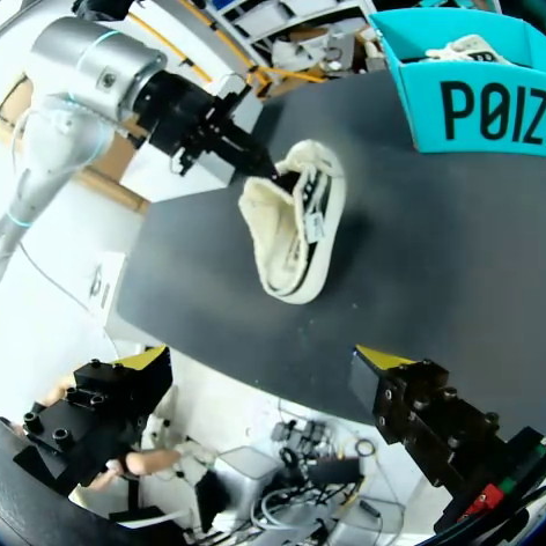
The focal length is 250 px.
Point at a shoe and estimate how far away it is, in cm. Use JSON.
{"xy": [307, 228], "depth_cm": 29.0}
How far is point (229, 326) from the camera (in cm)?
38.9
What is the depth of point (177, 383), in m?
1.462
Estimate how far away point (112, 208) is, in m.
1.315
